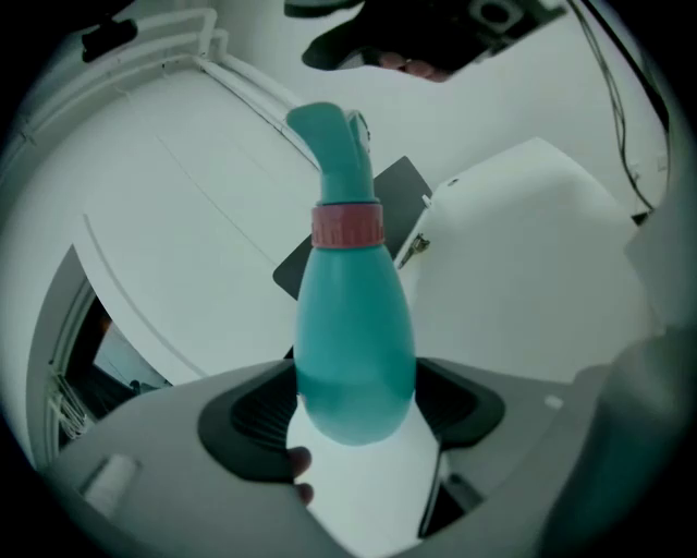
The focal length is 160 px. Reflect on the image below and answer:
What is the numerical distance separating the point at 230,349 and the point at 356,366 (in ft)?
1.90

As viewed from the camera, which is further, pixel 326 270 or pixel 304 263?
pixel 304 263

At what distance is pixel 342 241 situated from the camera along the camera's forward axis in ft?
0.19

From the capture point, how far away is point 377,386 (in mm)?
61

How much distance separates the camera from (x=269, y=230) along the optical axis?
0.57 m

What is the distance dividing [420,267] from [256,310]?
0.53 meters

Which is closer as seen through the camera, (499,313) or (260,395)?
(260,395)

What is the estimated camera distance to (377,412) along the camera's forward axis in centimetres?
6.3

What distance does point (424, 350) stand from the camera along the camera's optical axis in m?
0.25

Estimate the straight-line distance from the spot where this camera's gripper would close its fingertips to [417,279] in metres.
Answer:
0.33

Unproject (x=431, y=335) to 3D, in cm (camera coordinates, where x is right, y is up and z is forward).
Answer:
(13.9, -9.8, 25.8)

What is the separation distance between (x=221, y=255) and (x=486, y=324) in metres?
0.71

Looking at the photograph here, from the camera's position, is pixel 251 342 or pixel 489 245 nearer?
pixel 489 245

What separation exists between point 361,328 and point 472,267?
32.8 cm

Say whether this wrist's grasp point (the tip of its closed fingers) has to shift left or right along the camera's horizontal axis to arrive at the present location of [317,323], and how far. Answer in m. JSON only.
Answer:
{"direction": "left", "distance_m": 0.021}

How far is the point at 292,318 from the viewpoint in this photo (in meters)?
0.57

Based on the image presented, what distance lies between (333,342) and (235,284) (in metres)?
0.57

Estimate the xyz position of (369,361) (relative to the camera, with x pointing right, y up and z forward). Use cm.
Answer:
(0.7, -3.3, 6.0)

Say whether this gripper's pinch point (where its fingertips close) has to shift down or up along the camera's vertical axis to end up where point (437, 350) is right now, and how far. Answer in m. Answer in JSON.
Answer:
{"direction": "down", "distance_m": 0.061}

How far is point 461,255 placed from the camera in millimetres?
328

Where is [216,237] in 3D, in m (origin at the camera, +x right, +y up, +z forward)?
(-0.466, 0.143, 0.466)

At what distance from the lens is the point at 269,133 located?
618 mm

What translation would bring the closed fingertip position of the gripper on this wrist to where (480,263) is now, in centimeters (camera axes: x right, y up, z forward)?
(24.5, 8.3, 16.2)

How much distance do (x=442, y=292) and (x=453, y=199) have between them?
1.487 ft

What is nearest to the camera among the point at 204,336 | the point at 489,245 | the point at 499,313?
the point at 499,313

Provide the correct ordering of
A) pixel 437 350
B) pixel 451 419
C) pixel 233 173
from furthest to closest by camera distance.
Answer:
1. pixel 233 173
2. pixel 437 350
3. pixel 451 419

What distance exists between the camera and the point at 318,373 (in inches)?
2.54
